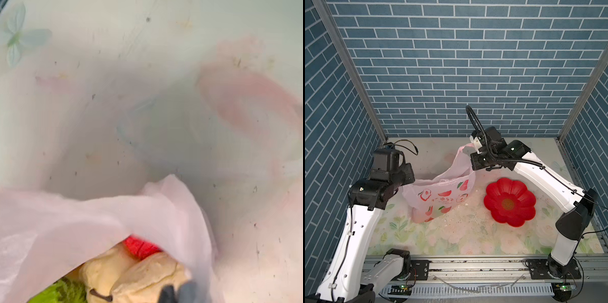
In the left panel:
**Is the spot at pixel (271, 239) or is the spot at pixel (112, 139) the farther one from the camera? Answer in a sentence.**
Given the spot at pixel (271, 239) and the spot at pixel (112, 139), the farther one from the lens is the spot at pixel (112, 139).

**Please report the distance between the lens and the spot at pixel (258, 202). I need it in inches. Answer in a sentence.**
Along the camera's viewing axis, the spot at pixel (258, 202) is 15.9 inches out.

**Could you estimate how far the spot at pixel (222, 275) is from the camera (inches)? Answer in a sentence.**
Measured from the camera, the spot at pixel (222, 275) is 15.7 inches away.

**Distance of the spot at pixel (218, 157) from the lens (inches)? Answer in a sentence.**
Relative to the camera, the spot at pixel (218, 157) sits at a depth of 16.9 inches.

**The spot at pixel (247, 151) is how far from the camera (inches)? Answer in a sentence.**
Seen from the camera, the spot at pixel (247, 151) lies at a depth of 16.5 inches.

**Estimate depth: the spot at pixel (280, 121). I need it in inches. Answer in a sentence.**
From the lens, the spot at pixel (280, 121) is about 16.3 inches away.

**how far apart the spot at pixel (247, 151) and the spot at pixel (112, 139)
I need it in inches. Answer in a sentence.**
The straight-line distance between the spot at pixel (247, 151) and the spot at pixel (112, 139) is 7.1 inches.

